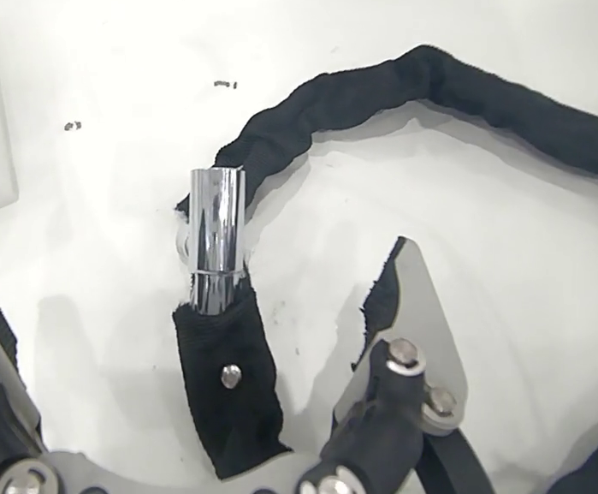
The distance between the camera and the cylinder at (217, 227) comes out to 125 millimetres.
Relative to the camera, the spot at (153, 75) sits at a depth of 197 millimetres.
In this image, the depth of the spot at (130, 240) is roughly 162 millimetres.
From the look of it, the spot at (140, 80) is 195 millimetres from the camera.
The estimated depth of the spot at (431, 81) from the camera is 182 millimetres.
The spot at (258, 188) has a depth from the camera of 175 millimetres.
